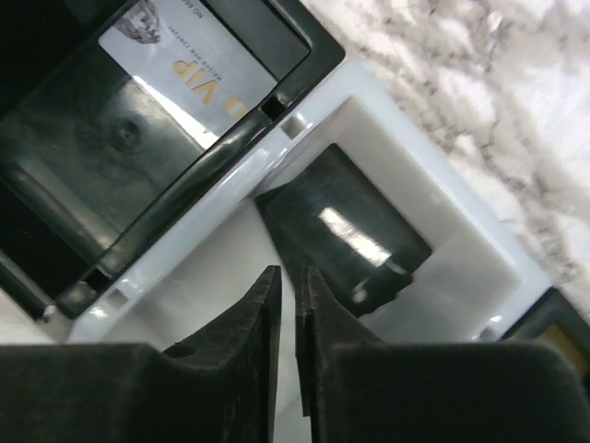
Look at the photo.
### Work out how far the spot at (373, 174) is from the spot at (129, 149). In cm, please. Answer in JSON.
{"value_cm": 13.2}

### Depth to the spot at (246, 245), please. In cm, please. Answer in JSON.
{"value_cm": 22.5}

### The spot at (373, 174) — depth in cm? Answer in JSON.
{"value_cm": 20.9}

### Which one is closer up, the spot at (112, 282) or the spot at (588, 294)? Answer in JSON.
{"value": "spot at (112, 282)"}

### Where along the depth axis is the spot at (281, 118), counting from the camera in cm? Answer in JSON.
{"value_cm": 14.6}

